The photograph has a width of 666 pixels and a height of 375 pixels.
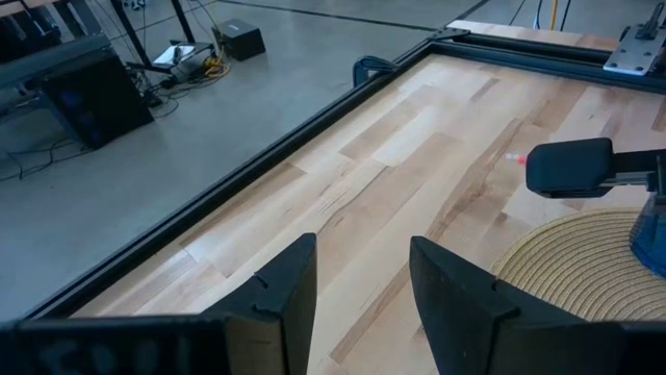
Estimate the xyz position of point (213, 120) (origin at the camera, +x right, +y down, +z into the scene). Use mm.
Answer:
(-836, -480, 2301)

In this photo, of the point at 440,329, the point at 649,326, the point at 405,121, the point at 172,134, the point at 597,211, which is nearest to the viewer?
the point at 649,326

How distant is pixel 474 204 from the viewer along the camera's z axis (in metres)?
0.367

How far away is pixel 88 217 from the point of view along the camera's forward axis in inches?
68.34

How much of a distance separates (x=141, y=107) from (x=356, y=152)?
2384mm

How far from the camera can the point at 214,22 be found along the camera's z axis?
351.0 cm

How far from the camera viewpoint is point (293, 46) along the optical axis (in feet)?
10.070

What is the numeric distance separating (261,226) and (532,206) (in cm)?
29.6

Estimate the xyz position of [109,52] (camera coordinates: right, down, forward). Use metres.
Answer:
(-1.456, -0.887, 2.146)

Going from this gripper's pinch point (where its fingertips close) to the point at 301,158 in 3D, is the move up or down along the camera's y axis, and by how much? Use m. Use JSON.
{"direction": "up", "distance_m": 0.063}

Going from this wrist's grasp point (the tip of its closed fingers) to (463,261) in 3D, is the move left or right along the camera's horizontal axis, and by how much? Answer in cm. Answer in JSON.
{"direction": "right", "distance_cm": 2.2}

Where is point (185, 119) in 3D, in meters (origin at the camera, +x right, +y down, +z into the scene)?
(-1.059, -0.502, 2.365)

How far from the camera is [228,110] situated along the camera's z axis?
236.0cm

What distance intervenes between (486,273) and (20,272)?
2.092 metres

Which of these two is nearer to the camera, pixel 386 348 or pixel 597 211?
pixel 386 348

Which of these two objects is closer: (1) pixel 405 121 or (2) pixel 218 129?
(1) pixel 405 121

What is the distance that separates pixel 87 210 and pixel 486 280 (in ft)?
7.155

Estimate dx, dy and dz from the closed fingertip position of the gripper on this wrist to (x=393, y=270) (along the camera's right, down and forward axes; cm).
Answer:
(4.5, 5.7, 21.3)

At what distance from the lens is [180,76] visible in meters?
2.782

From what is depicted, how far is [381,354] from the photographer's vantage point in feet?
0.880

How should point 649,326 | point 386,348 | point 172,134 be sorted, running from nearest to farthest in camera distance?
1. point 649,326
2. point 386,348
3. point 172,134

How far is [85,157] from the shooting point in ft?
7.118

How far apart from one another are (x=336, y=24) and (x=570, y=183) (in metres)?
3.558

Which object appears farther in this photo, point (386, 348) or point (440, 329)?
point (386, 348)

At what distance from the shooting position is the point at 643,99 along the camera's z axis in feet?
1.502

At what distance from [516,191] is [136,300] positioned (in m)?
0.418

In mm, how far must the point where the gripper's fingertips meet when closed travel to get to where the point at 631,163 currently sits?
169
